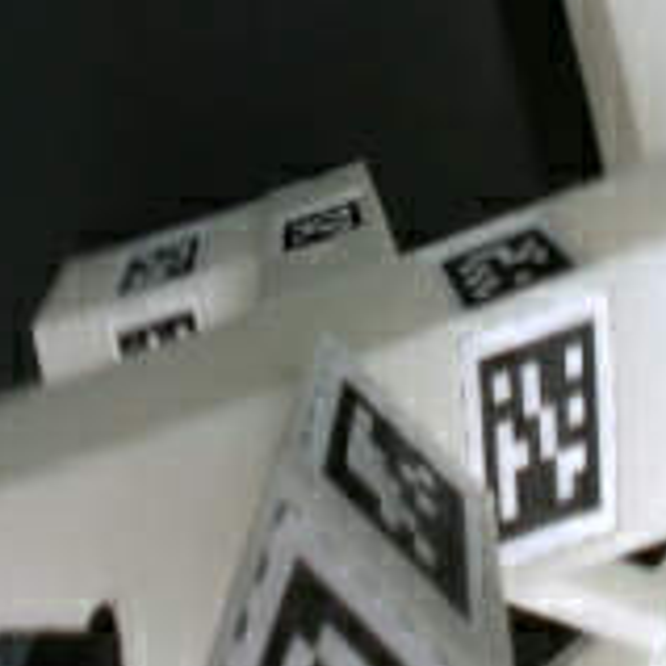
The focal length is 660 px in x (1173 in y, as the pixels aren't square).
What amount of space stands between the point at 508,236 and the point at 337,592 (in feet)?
0.222

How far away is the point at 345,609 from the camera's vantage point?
72 mm

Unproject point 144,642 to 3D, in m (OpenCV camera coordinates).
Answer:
(-0.031, 0.029, 0.111)

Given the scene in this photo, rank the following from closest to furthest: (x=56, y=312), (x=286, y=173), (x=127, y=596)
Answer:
(x=127, y=596) < (x=56, y=312) < (x=286, y=173)

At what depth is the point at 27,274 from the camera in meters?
0.201

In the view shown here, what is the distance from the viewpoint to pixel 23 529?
0.353 ft

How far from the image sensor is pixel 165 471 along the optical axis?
107 millimetres

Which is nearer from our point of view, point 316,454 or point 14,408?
point 316,454

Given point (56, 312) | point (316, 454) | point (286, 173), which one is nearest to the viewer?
point (316, 454)

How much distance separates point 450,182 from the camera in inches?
8.01

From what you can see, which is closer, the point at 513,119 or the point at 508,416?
the point at 508,416

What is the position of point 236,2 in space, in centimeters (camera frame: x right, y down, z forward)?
(-2.8, -5.4, 19.2)

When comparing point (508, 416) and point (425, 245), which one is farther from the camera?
point (425, 245)

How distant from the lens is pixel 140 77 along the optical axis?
0.193m

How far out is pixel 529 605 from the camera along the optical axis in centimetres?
11.7

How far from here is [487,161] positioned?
0.666 feet

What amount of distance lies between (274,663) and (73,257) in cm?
14.9

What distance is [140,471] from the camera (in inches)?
4.21

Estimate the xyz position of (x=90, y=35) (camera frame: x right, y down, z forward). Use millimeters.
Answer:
(-69, -48, 191)

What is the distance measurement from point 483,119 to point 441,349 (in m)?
0.105

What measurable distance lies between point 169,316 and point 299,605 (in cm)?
10.9

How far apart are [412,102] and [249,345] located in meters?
0.097

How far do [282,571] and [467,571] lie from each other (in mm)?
24
